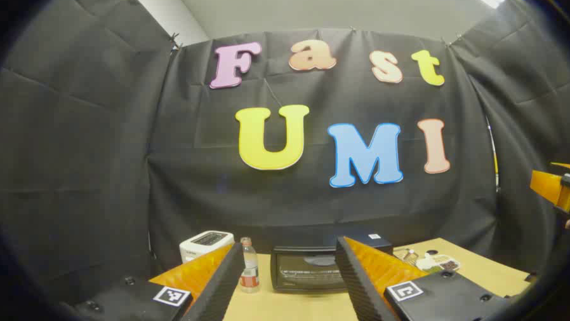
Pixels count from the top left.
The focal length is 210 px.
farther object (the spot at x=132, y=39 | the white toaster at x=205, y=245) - The spot at x=132, y=39
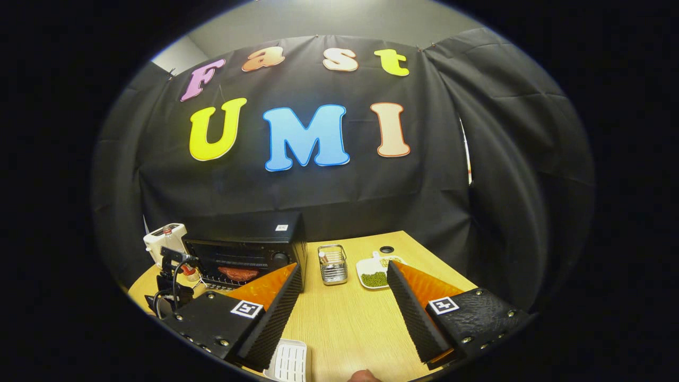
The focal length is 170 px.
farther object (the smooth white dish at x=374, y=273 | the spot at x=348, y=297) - The smooth white dish at x=374, y=273
